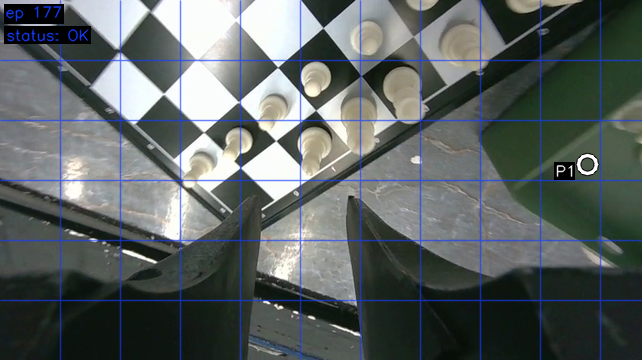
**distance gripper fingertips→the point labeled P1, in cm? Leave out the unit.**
18.4

